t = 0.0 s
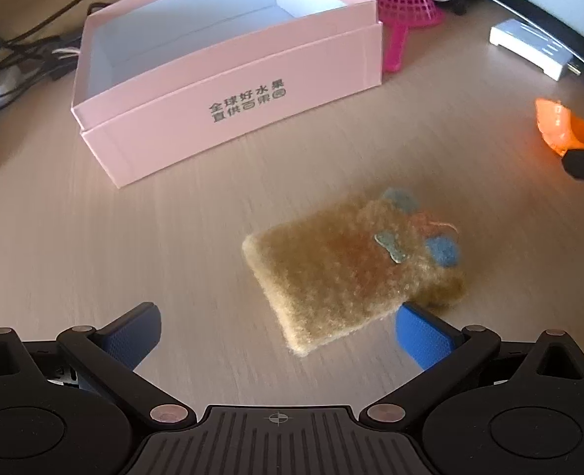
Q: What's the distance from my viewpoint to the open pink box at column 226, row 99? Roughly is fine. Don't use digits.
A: twenty centimetres
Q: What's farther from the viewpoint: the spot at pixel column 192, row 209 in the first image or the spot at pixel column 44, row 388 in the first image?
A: the spot at pixel column 192, row 209 in the first image
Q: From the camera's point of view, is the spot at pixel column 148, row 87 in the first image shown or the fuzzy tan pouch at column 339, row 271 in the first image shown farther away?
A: the spot at pixel column 148, row 87 in the first image shown
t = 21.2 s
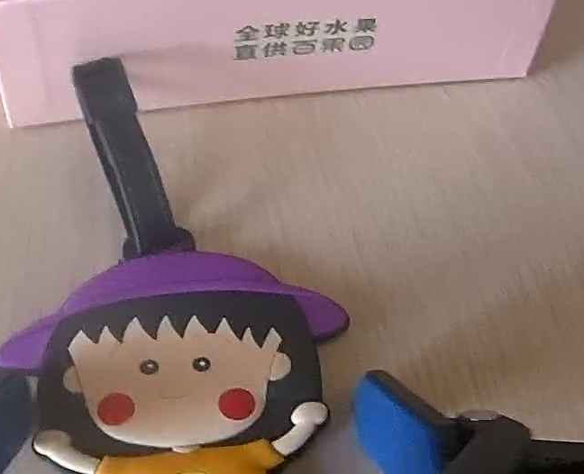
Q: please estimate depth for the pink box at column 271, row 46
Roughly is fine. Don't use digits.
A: twenty centimetres
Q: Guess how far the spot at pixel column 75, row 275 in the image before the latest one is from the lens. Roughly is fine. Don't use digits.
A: nineteen centimetres
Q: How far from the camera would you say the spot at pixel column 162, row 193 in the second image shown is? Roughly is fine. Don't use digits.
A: eighteen centimetres
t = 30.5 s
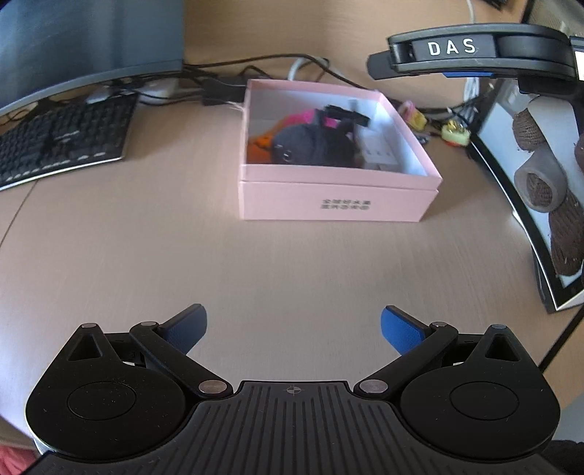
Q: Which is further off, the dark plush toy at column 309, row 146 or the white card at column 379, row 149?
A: the white card
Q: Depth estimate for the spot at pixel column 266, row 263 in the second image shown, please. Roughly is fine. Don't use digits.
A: eighteen centimetres
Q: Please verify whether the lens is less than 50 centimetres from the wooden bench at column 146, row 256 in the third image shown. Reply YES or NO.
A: YES
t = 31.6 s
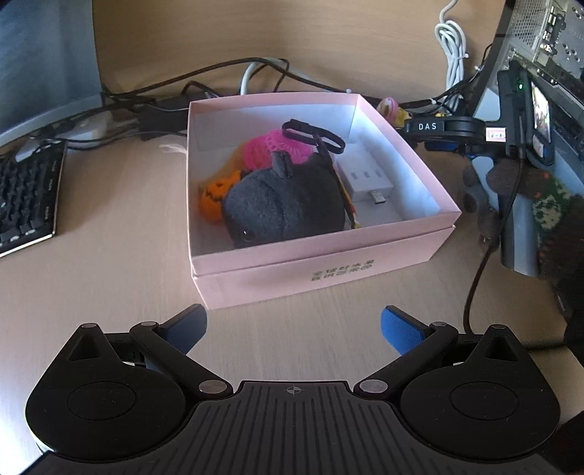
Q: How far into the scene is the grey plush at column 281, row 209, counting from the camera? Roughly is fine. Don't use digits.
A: sixteen centimetres
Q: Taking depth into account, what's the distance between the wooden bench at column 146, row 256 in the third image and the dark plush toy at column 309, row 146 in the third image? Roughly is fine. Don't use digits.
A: seventeen centimetres
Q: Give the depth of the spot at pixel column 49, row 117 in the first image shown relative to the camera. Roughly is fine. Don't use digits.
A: thirty centimetres
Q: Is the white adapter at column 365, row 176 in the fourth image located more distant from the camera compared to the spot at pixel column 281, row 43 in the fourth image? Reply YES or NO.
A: NO
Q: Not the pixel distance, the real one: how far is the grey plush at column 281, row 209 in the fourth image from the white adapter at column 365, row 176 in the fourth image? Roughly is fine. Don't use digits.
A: thirteen centimetres
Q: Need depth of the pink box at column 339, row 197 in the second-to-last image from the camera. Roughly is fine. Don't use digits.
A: twenty-four centimetres
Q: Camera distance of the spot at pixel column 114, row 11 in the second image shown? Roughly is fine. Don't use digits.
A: eighteen centimetres
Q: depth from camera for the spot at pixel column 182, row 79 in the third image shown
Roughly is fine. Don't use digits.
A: thirty-nine centimetres
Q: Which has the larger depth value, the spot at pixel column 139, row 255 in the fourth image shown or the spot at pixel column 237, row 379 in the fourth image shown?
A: the spot at pixel column 139, row 255 in the fourth image shown
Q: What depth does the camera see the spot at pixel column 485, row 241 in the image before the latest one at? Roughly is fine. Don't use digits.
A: twenty-nine centimetres
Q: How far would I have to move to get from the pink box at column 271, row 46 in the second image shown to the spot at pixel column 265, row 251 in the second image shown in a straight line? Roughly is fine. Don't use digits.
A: six centimetres
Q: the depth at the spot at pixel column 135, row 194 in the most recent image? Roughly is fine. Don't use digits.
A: twenty-four centimetres
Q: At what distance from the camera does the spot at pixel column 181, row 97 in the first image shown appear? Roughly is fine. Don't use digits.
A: nineteen centimetres
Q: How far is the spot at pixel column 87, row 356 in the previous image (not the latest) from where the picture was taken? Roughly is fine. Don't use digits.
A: seven centimetres
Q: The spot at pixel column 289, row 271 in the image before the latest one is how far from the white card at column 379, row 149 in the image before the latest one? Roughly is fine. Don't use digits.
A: twenty centimetres
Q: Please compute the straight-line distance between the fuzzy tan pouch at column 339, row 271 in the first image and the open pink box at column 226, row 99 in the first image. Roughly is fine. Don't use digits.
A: twelve centimetres
